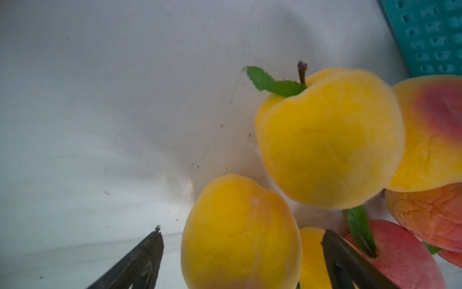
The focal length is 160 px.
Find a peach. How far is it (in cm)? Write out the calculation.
Pixel: (417, 169)
Edges: (423, 76), (423, 190)
Span in pixels = 190 - 76 = 114 px
Physical span: about 6.8 cm
Depth = focal length * physical span / span in pixels = 160 * 6.8 / 114 = 9.5 cm
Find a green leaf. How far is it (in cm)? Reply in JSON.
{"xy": [361, 223], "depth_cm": 16.0}
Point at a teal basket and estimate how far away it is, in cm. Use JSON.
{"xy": [424, 22], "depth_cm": 11.1}
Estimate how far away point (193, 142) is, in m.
0.125
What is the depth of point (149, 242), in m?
0.084
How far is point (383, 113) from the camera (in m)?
0.064
